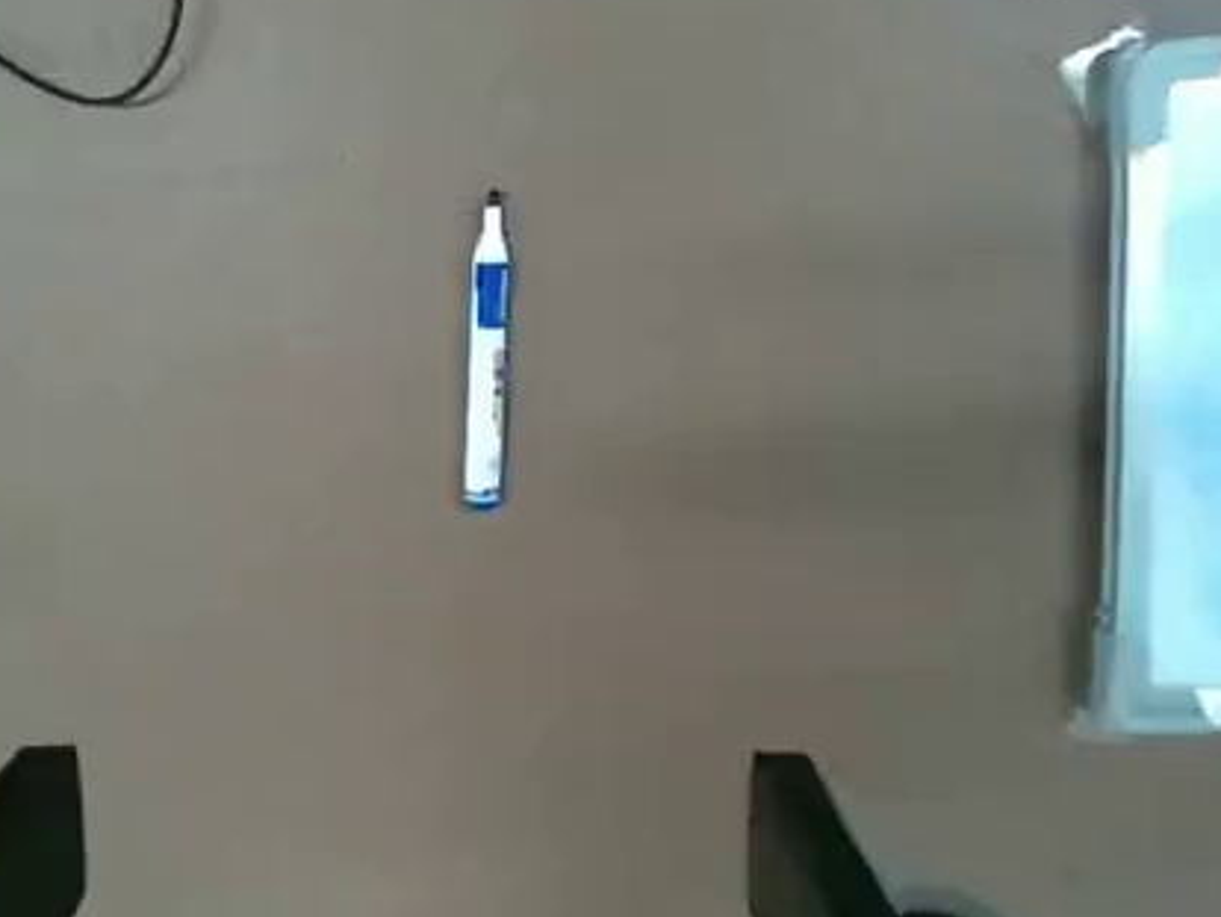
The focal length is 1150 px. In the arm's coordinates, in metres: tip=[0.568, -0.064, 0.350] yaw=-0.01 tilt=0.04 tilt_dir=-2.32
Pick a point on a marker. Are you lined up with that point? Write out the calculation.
Marker: pixel (485, 355)
Where the gripper would land: (496, 391)
Offset right in the picture ~ -0.005 m
Offset up in the picture ~ 0.016 m
Picture right, in the arm's axes = (cos(yaw), sin(yaw)) = (cos(-0.01), sin(-0.01)) = (1.000, -0.010)
Picture up, in the arm's axes = (-sin(yaw), cos(yaw)) = (0.010, 1.000)
Move = offset right * picture right + offset up * picture up = -0.005 * (1.000, -0.010) + 0.016 * (0.010, 1.000) = (-0.005, 0.016) m
Goal = tip + move = (0.568, -0.064) + (-0.005, 0.016) = (0.563, -0.048) m
Distance to move = sqrt((-0.005)**2 + 0.016**2) = 0.017 m
Lined up (within 0.02 m)? 0.017 < 0.02, so yes
